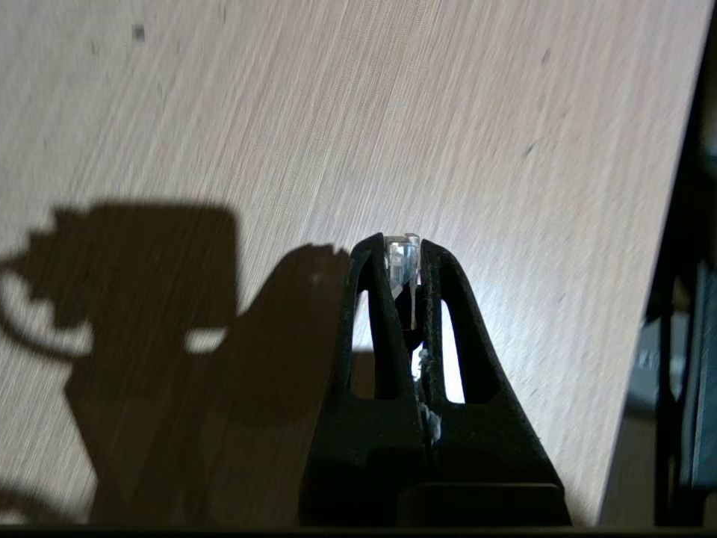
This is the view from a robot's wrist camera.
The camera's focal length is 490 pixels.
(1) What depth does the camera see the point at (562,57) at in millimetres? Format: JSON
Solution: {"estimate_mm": 200}
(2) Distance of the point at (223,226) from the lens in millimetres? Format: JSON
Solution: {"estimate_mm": 180}
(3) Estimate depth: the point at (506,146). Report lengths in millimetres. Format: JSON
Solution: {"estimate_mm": 195}
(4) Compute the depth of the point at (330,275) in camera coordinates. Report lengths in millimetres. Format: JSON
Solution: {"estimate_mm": 183}
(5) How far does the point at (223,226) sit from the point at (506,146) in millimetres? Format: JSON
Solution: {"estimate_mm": 116}
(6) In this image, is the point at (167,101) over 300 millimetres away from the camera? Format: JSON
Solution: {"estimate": false}
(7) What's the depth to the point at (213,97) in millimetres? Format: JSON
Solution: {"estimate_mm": 183}
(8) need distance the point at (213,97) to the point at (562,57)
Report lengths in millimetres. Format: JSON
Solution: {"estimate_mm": 142}
